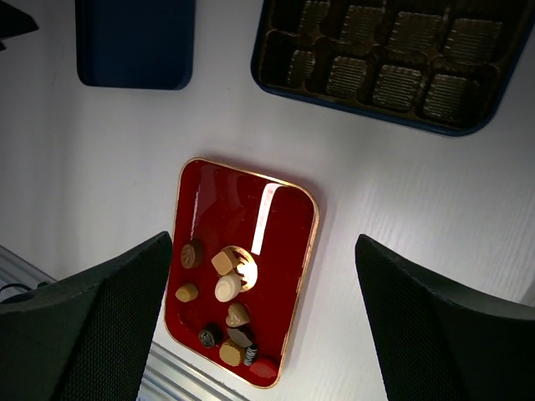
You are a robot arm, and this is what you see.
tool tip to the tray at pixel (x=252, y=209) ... 20.7 cm
